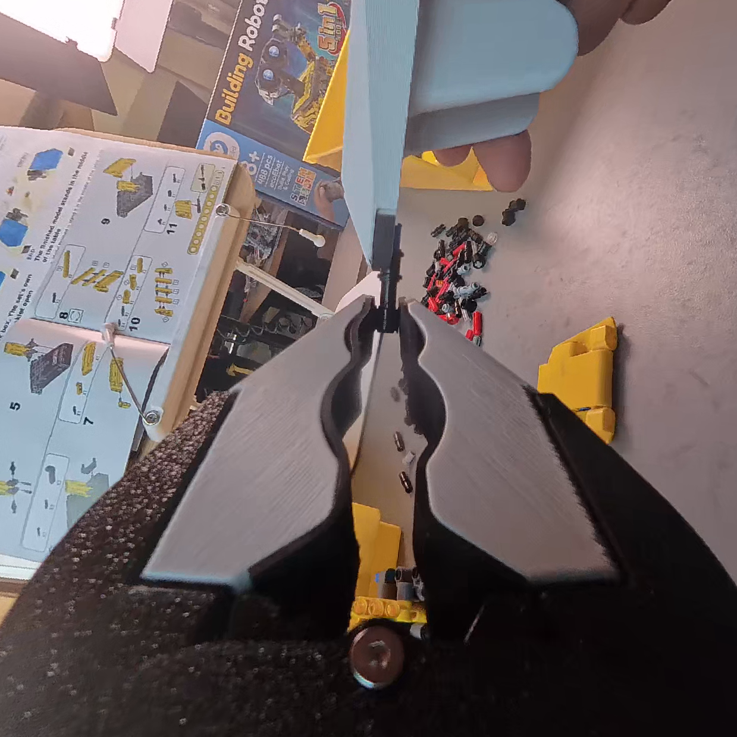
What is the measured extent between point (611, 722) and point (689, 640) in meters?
0.018

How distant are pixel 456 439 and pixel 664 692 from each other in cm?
4.3

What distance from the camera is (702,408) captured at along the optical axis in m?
0.155

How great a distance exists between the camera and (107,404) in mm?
381

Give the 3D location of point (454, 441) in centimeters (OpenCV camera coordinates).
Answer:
(1.6, 1.3, 8.5)

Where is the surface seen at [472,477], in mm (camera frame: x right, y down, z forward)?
(17, 18, 78)

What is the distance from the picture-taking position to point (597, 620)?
5.9 centimetres

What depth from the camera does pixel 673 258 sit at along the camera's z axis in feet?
0.591

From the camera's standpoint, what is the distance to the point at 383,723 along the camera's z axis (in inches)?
1.92

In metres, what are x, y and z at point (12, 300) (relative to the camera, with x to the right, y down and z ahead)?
(-0.304, -0.060, 0.428)

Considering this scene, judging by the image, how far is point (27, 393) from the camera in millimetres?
386

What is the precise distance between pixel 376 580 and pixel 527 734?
251 millimetres

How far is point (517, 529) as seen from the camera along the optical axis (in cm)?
7.0

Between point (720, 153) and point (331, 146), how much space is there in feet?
1.449

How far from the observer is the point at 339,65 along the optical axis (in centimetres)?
51.0

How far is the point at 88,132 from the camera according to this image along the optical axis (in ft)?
1.570
